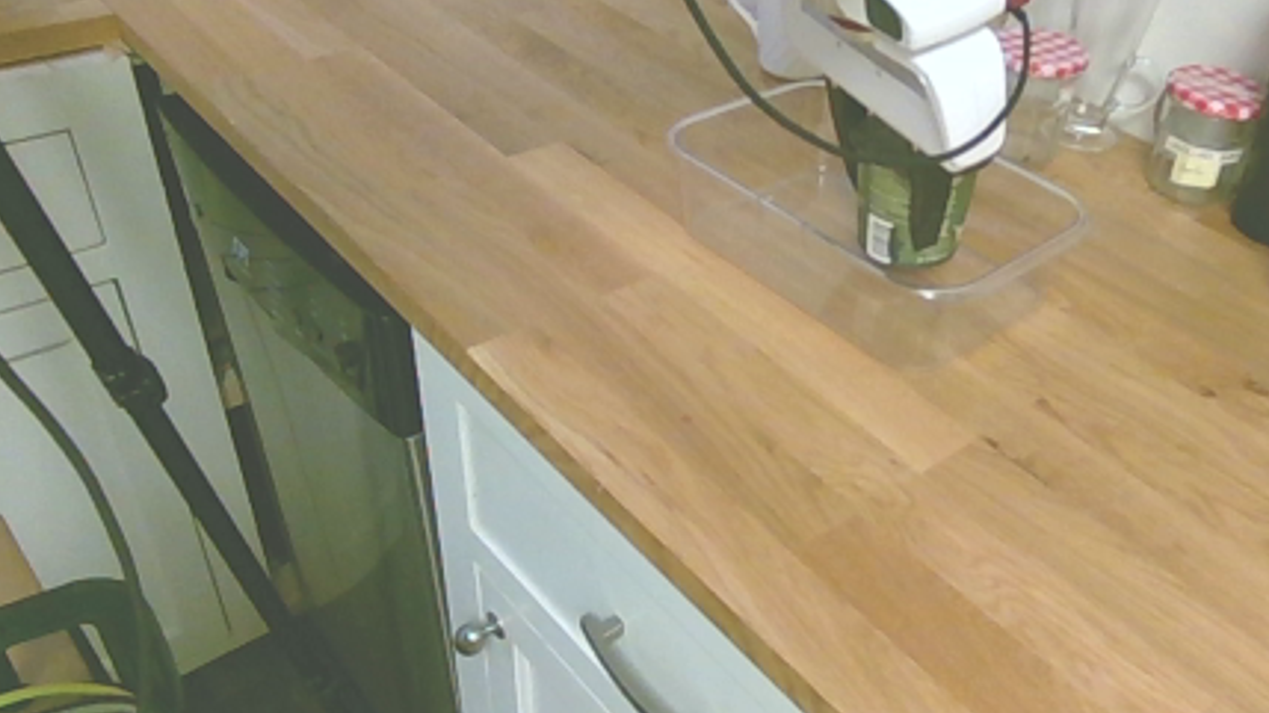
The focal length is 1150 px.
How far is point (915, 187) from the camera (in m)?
0.73
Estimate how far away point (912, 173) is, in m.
0.72
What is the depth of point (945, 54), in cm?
61.9
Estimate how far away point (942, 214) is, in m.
0.75
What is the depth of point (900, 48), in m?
0.63
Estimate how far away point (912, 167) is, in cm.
71.9
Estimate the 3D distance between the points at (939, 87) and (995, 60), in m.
0.04
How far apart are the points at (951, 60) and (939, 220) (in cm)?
15.4
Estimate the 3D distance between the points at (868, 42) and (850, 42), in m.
0.02
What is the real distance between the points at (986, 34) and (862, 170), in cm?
19.0
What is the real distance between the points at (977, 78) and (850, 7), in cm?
8.1
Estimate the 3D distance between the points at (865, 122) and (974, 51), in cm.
16.3
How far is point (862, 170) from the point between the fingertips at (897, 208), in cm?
3.8
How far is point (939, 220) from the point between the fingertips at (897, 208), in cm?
4.6
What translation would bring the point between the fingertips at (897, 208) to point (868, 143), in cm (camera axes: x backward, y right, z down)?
0.4, -2.1, -4.4
